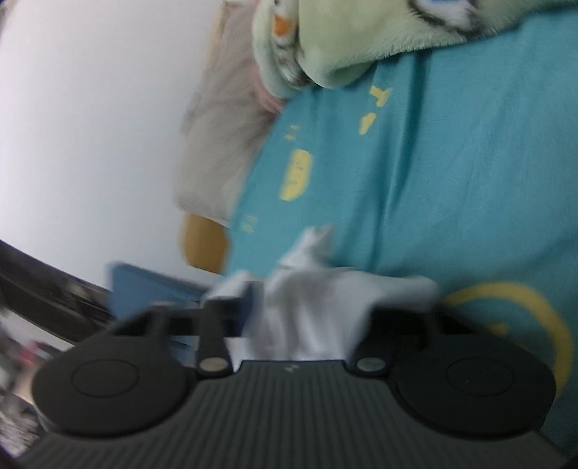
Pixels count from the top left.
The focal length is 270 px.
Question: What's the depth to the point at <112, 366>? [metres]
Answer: 0.048 metres

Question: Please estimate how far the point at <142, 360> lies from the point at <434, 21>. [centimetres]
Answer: 17.8 centimetres

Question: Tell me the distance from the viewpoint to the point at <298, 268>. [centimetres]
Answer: 14.4 centimetres

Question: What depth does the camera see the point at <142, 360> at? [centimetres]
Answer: 5.3 centimetres

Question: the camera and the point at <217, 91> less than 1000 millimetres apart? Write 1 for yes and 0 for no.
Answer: 1

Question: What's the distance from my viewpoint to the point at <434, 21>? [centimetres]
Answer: 9.1 centimetres

